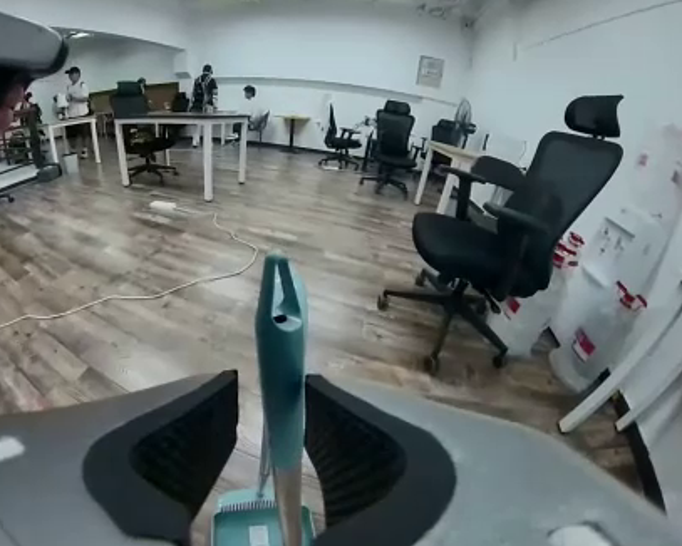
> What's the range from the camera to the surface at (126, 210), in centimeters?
151.9cm, roughly.
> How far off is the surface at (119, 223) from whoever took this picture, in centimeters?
134.2cm or so.
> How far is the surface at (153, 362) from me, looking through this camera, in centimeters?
It's about 71.3cm away.
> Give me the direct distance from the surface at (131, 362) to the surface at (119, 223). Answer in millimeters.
approx 1287mm
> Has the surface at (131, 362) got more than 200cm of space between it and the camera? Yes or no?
no
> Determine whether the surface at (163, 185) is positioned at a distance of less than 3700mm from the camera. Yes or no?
yes
